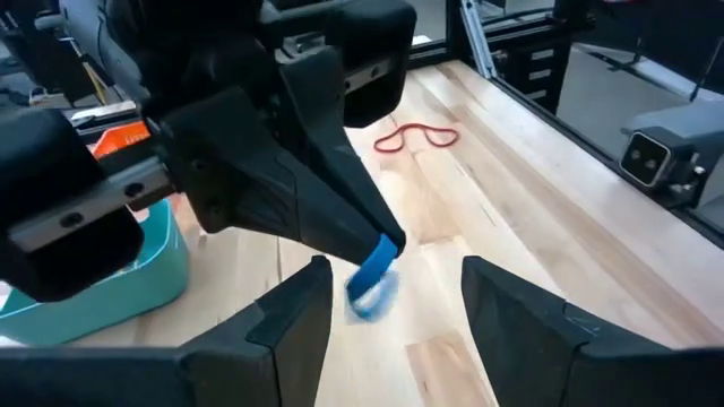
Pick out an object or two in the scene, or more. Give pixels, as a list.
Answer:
- blue rubber band [373,278]

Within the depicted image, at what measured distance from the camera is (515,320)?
2.97 inches

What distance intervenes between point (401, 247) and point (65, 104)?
167.82 inches

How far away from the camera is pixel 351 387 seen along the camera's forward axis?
0.840ft

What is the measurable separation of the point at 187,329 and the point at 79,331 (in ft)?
0.288

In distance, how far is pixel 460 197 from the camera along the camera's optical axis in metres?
0.392

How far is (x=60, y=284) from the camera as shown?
4.81 inches

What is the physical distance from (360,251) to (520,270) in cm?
23.6

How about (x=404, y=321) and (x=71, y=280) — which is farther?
(x=404, y=321)

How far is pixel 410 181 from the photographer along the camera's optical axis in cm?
42.6

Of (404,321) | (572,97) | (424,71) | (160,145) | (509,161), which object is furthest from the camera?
(572,97)

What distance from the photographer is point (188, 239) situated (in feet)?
1.315

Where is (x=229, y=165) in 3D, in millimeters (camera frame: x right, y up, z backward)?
(-45, 14, -121)

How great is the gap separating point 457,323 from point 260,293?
173 mm

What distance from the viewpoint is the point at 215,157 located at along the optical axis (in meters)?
0.121

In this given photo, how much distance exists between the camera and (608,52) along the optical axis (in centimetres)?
275.8

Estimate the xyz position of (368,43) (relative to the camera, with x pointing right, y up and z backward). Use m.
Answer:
(0.001, 0.075, -0.168)

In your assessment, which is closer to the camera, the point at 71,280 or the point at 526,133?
the point at 71,280
